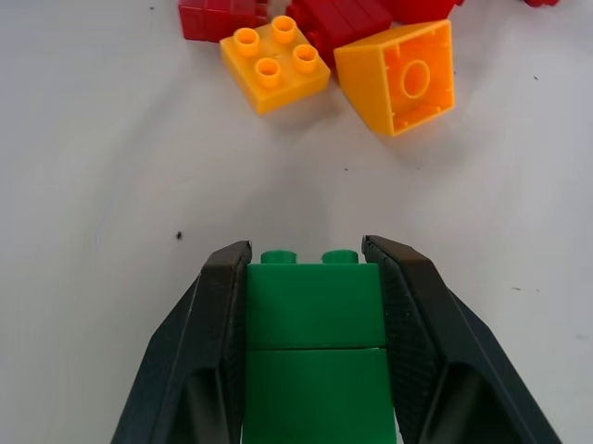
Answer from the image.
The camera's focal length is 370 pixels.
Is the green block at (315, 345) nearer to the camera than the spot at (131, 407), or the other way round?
spot at (131, 407)

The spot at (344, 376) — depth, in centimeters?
7.4

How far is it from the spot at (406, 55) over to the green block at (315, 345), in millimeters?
108

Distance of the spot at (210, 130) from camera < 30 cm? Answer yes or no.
Yes

